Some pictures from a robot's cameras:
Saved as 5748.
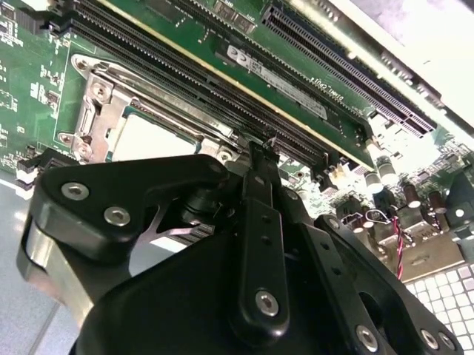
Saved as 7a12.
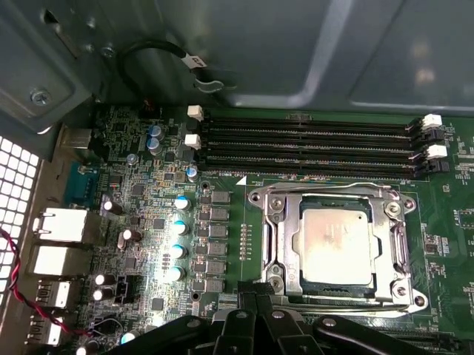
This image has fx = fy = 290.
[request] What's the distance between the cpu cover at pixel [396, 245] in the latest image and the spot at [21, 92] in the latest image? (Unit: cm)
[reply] 20.3
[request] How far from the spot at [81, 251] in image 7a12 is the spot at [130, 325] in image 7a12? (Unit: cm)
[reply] 5.0
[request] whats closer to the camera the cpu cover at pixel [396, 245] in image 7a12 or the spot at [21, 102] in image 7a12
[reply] spot at [21, 102] in image 7a12
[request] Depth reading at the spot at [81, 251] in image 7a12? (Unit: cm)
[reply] 16.3
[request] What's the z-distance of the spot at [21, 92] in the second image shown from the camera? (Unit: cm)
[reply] 12.2
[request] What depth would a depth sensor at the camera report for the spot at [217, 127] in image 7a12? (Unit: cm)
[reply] 19.5
